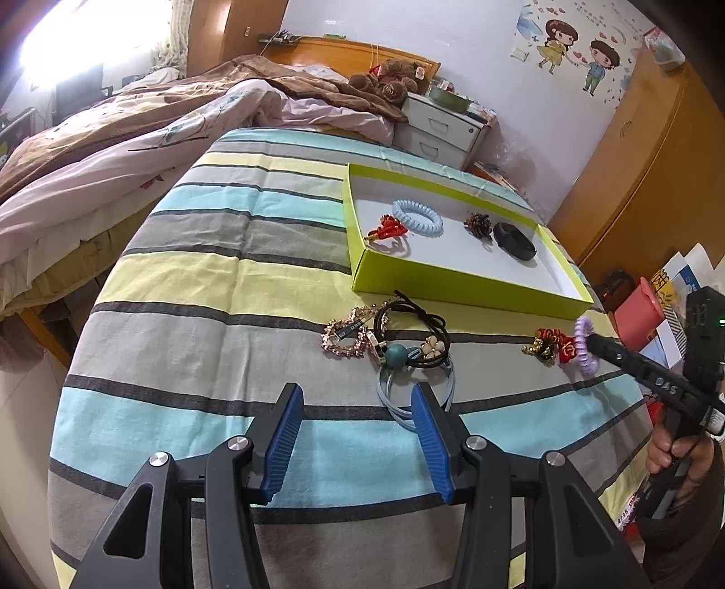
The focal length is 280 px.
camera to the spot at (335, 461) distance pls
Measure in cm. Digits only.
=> 11.7
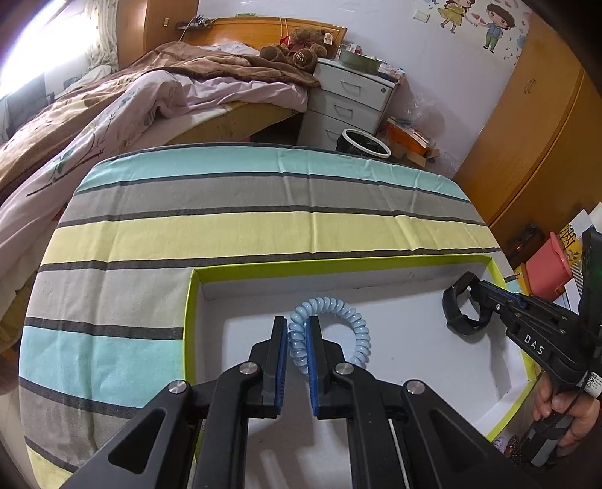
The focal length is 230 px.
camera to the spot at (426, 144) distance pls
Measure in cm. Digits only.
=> 110.9
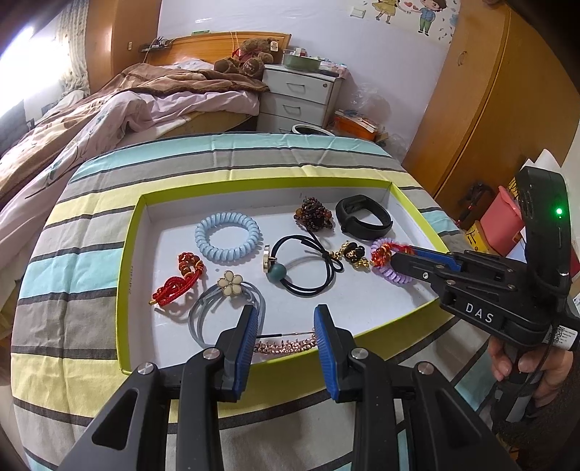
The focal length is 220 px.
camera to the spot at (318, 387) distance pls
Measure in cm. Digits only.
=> 12.6
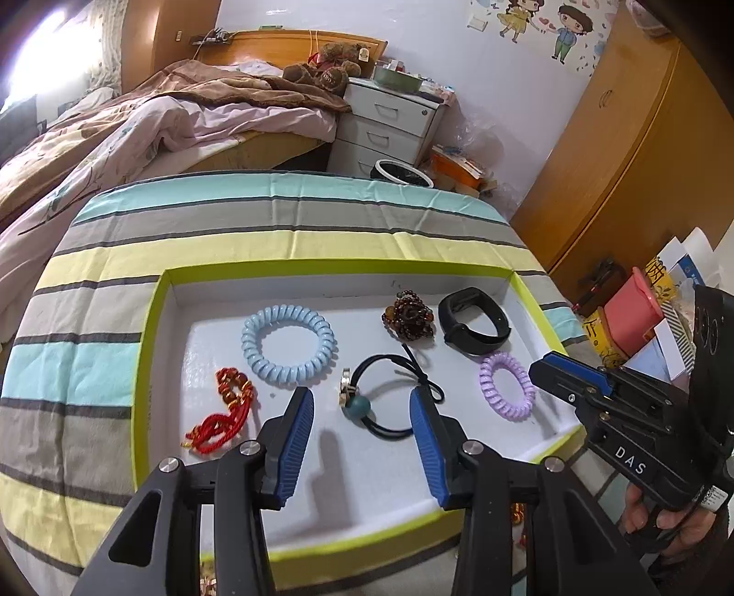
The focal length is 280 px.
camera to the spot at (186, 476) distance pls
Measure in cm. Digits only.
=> 6.5
